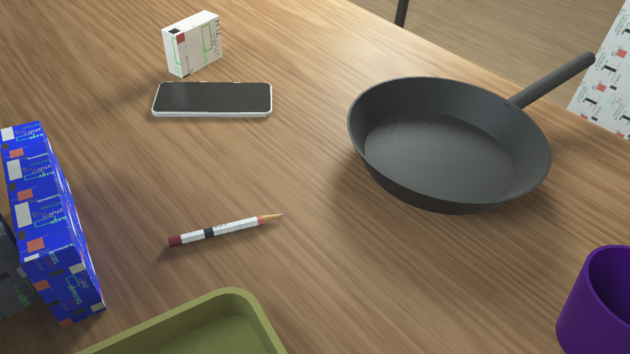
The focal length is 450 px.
> i need the depth for the pan @ (453, 140)
Tell me briefly.
The scene depth at the pan @ (453, 140) is 23.2 inches.
> How far off is the box @ (193, 43) from whoever took this picture? Answer in a sentence.
The range from the camera to the box @ (193, 43) is 25.5 inches.
> does the phone @ (213, 100) exceed 9.8 inches in distance from the camera
Return a boolean.
true
